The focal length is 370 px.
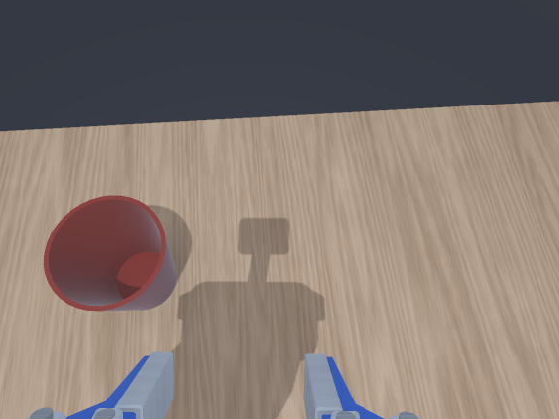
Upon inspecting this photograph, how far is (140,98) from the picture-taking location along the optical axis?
1.225m

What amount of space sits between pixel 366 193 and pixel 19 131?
1.205ft

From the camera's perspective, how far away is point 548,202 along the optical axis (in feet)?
1.277

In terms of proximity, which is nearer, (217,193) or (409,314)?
(409,314)

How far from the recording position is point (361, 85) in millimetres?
1299

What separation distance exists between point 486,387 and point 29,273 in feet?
1.346

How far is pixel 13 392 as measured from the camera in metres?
0.296

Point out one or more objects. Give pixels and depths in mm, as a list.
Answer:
- cup [110,257]: 314 mm

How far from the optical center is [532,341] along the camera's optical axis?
1.105 ft

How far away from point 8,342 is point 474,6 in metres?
1.788

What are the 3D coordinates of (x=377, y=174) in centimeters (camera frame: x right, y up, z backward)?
(10.2, 3.7, -38.9)

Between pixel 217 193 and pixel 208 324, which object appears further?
pixel 217 193

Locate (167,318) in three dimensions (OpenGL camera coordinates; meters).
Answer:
(-0.098, -0.095, -0.324)

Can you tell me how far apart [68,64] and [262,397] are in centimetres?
135.4

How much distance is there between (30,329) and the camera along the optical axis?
314 millimetres

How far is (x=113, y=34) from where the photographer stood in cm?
131.8

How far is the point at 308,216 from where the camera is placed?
36.8 centimetres

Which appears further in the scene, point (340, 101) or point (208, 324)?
point (340, 101)
